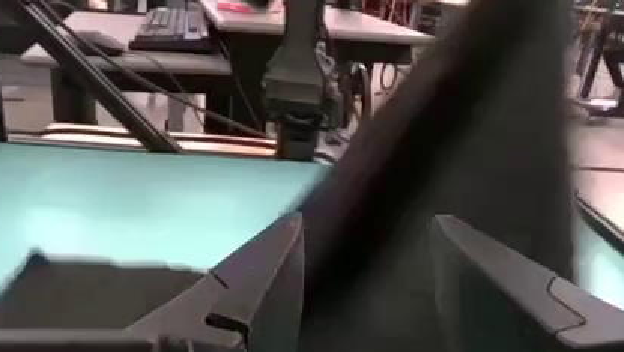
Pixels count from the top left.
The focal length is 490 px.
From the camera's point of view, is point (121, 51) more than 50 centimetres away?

Yep

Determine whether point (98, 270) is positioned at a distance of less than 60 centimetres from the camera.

Yep

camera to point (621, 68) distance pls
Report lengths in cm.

Around 424.1 centimetres

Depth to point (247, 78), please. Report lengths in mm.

Around 847 millimetres

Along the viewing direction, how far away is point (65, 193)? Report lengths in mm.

Around 514 millimetres

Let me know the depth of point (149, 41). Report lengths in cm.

Around 88.0 centimetres

